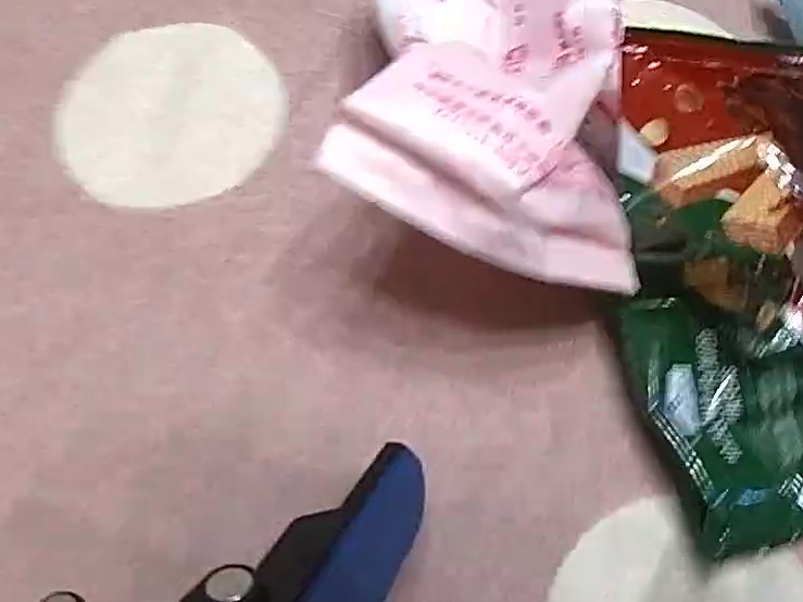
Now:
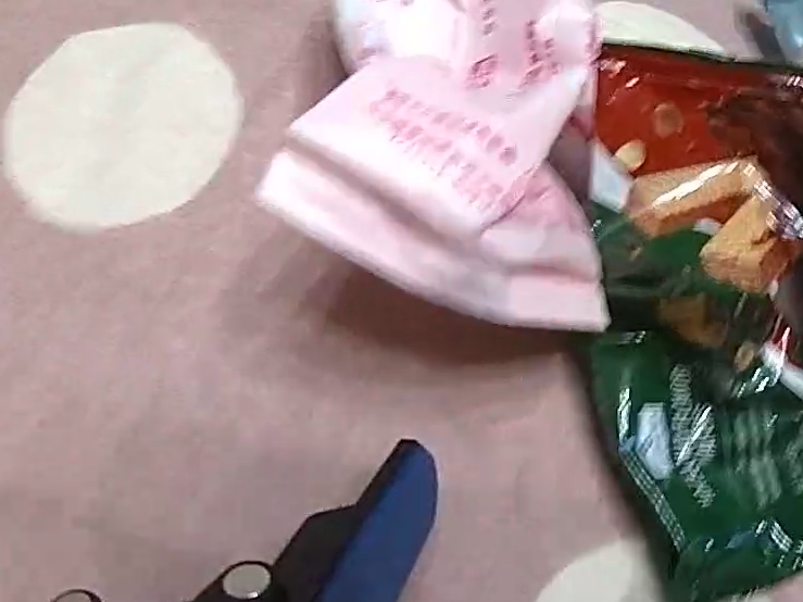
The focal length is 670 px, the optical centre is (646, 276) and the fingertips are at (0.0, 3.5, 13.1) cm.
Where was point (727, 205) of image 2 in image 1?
[745, 177]
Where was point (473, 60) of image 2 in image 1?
[506, 49]
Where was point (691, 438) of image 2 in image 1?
[718, 398]
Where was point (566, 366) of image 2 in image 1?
[599, 333]
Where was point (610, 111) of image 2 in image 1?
[634, 91]
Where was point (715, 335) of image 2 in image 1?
[737, 297]
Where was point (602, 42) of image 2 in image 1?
[626, 29]
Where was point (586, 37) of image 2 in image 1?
[611, 24]
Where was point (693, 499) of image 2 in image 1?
[720, 456]
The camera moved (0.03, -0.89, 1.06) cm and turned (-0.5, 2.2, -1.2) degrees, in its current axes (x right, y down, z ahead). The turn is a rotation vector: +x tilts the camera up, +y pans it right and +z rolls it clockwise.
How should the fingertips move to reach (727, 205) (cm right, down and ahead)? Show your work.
In image 1: (745, 177)
Lens distortion: small
Corrected for the turn = (745, 177) rotated by (0.5, -2.2, 1.2) degrees = (721, 173)
Shift in y = 173 − 205 = -32 px
Pixels from centre = 173 − 276 = -103 px
Depth = (focal length × move down − pixels from centre × move ahead) / shift = (670 × (-0.89) − (-103) × 1.06) / (-32) = (-596.3 − (-109.18)) / (-32) = -487.12 / (-32) = 15.2 cm
Right of the camera = (x − centre x) × depth / focal length = (727 − 646) × 15.2 / 670 = 1.8 cm
Down from the camera = (y − centre y) × depth / focal length = (205 − 276) × 15.2 / 670 = -1.6 cm
Offset = (right, down, depth) − fingertips = (1.8, -1.6, 15.2) − (0.0, 3.5, 13.1) = (1.8, -5.1, 2.1) cm
If I closed now, would that point be between the fingertips? no
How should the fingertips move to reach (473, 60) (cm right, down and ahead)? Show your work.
In image 1: (506, 49)
Lens distortion: large, but it has little effect on this depth
Corrected for the turn = (506, 49) rotated by (0.5, -2.2, 1.2) degrees = (483, 37)
Shift in y = 37 − 60 = -23 px
Pixels from centre = 37 − 276 = -239 px
Depth = (focal length × move down − pixels from centre × move ahead) / shift = (670 × (-0.89) − (-239) × 1.06) / (-23) = (-596.3 − (-253.34)) / (-23) = -342.96 / (-23) = 14.9 cm
Right of the camera ≈ -4.1 cm
Down from the camera ≈ -5.1 cm
Offset = (right, down, depth) − fingertips = (-4.1, -5.1, 14.9) − (0.0, 3.5, 13.1) = (-4.1, -8.6, 1.8) cm
If I closed now, would that point be between the fingertips? no
